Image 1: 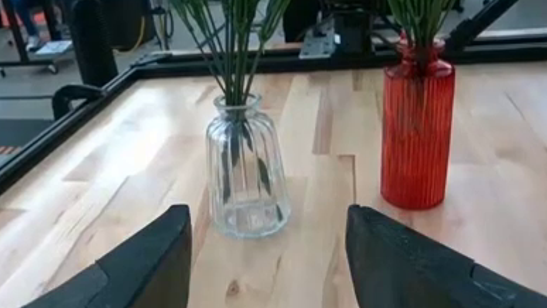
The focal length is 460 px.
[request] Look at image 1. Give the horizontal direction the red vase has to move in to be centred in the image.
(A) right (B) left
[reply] (B) left
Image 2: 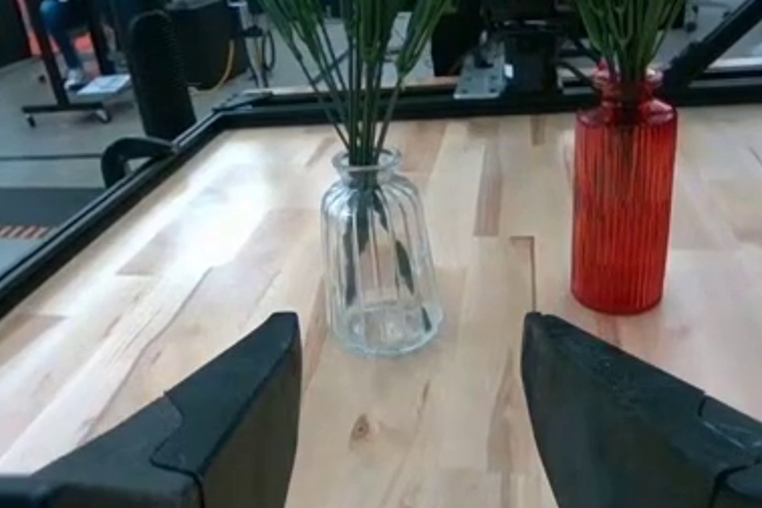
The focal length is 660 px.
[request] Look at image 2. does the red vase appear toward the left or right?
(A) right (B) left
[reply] (A) right
